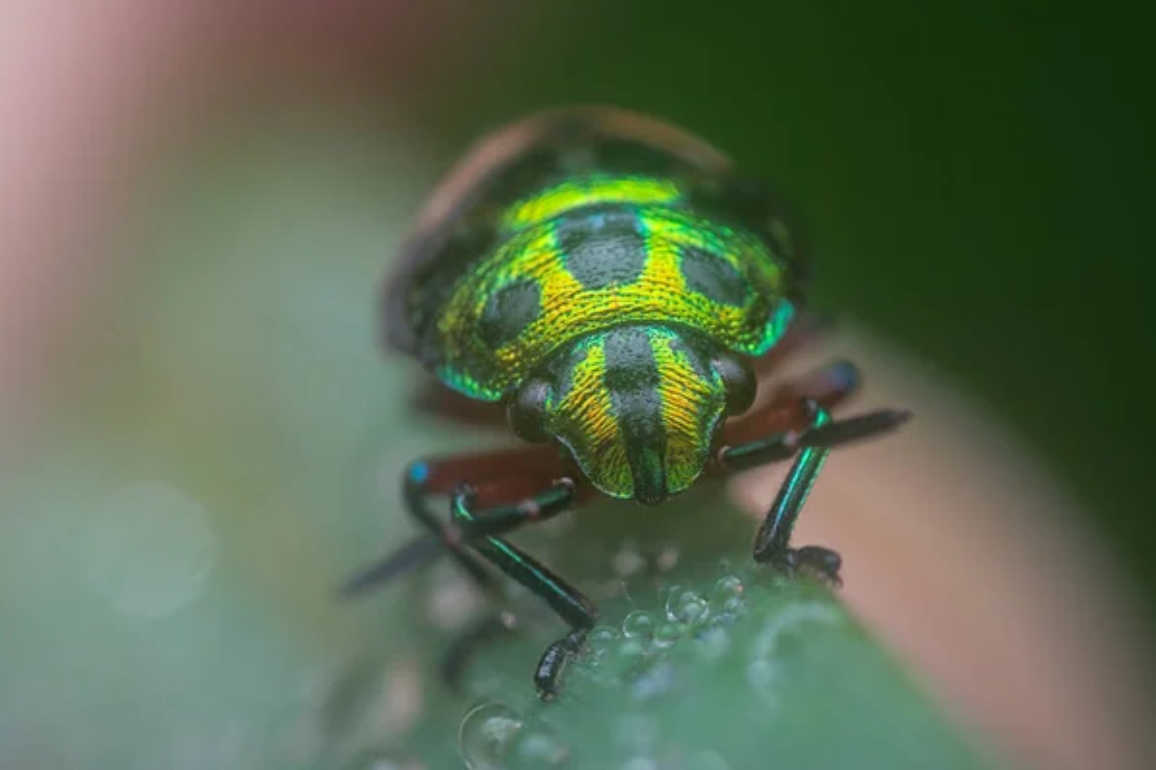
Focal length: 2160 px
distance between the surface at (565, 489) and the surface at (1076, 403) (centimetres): 2.1
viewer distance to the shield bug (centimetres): 3.6
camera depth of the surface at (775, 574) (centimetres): 3.4
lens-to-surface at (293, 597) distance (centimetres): 4.1
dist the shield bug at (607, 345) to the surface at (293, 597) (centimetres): 0.9
